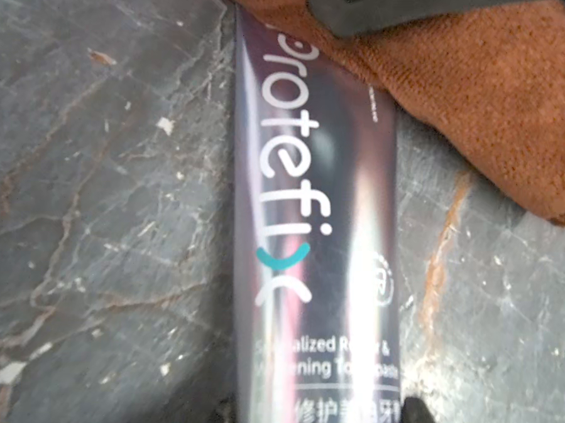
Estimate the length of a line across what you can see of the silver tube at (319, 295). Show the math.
Actual size ≈ 3.6 cm
Opposite edges: (234, 295), (395, 295)
Size in the image = 395 - 234 = 161 px
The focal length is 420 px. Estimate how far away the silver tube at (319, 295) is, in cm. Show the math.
Depth = focal length · actual size / size in the image = 420 · 3.6 / 161 = 9.4 cm
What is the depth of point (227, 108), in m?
0.122
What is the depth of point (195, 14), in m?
0.128
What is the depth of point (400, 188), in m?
0.130
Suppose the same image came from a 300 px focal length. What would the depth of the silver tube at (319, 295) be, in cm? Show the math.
Depth = focal length · actual size / size in the image = 300 · 3.6 / 161 = 6.7 cm
